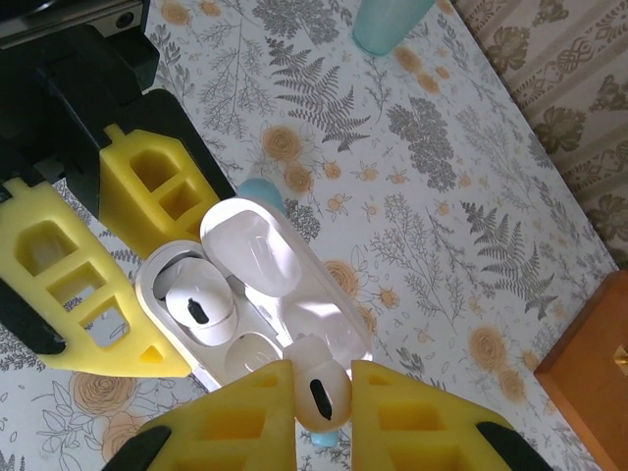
<question>Whats the length of the white earbud at pixel column 194, row 289
1) 0.5 inches
2) 0.9 inches</question>
<answer>2) 0.9 inches</answer>
<question>How wide should I open the fingers to get around the white earbud at pixel column 194, row 289, in inches?</question>
<answer>0.6 inches.</answer>
<question>Range to the white earbud at pixel column 194, row 289?
1) 5.2 inches
2) 3.5 inches</question>
<answer>2) 3.5 inches</answer>
